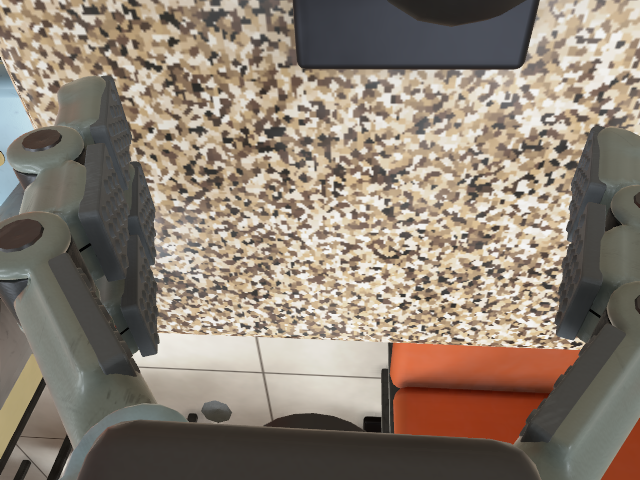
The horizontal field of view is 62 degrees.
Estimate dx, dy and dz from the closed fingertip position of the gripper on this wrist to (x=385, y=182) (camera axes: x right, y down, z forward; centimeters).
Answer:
(3.0, -1.0, 17.2)

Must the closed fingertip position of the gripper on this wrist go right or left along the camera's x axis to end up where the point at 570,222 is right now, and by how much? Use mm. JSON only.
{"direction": "right", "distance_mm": 52}

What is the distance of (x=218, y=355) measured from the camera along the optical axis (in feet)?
5.838

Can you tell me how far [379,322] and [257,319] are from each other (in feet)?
0.312

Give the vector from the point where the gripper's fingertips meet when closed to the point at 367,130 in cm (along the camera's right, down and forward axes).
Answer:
(1.8, -3.6, 14.8)

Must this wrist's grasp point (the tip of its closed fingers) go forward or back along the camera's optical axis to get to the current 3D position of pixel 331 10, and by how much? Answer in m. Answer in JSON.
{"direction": "forward", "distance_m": 0.052}

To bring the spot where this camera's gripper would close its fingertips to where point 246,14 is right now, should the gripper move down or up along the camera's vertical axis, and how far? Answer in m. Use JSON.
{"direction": "up", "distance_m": 0.084}

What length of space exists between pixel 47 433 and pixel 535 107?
8.387 feet

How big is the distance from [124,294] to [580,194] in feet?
0.343

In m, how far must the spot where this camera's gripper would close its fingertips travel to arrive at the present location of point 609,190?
0.063

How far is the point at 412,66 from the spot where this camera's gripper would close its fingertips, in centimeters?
8.4

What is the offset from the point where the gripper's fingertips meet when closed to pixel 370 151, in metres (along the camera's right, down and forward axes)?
(0.020, -0.026, 0.157)

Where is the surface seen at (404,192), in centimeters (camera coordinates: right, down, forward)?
(5.1, -2.9, 31.9)

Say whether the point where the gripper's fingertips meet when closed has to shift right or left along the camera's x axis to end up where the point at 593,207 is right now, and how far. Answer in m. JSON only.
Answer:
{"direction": "right", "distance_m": 0.048}

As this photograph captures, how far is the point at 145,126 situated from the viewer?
11.83 inches

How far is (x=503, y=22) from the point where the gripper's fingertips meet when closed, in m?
0.096

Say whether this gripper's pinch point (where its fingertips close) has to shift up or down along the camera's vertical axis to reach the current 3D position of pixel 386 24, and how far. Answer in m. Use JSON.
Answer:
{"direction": "up", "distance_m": 0.057}

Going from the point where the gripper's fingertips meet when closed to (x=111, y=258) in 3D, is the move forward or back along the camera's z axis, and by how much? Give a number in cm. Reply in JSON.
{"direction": "back", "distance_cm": 4.2}

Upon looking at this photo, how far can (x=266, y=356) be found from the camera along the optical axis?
1763mm

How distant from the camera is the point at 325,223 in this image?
341 millimetres
